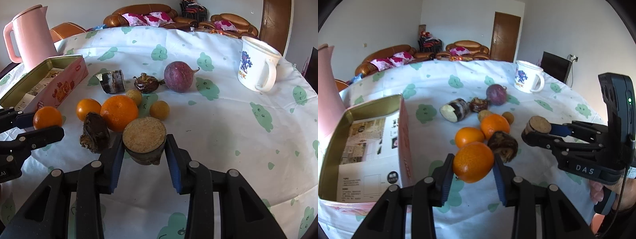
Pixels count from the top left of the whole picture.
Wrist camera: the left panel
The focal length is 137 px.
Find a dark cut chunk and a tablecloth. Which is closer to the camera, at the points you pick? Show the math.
Dark cut chunk: at (112, 81), depth ≈ 21.3 cm
Tablecloth: at (231, 127), depth ≈ 16.0 cm
Comparison: 16.0 < 21.3
Answer: tablecloth
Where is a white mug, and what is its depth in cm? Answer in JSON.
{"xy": [258, 63], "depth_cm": 18.2}
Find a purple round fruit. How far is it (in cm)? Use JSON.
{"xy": [178, 76], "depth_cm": 19.9}
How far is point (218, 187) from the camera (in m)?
0.062
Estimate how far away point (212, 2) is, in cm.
280.3
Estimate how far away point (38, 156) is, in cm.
13.9
